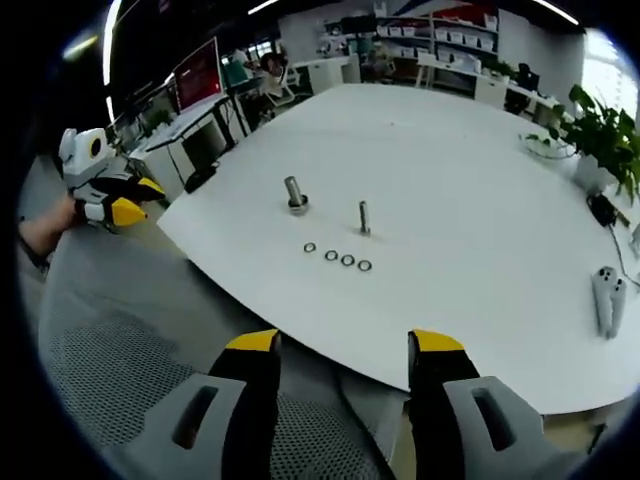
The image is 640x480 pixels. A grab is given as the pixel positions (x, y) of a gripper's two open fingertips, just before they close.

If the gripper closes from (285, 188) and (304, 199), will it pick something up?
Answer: Yes

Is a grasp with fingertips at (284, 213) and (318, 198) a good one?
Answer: No

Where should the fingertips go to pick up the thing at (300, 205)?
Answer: [[278, 200], [310, 186]]

